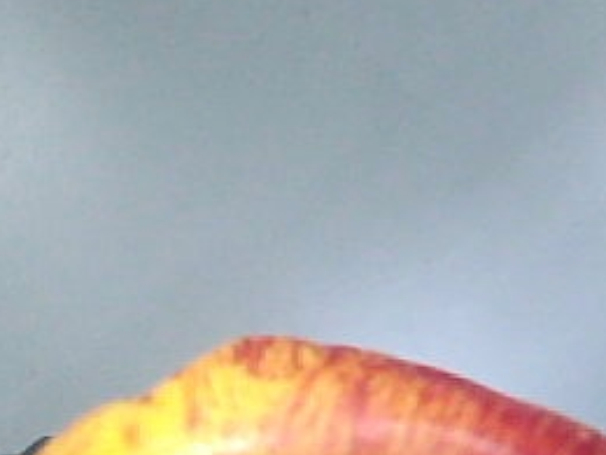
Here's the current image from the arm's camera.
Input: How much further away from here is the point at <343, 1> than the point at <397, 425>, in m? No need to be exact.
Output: 1.3 metres
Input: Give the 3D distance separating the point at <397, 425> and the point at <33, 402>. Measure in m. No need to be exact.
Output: 1.2 metres
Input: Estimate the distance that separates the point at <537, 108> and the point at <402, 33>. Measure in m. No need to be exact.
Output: 0.2 metres
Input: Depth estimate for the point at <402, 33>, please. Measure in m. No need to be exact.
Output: 1.4 metres
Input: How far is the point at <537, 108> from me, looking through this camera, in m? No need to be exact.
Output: 1.3 metres
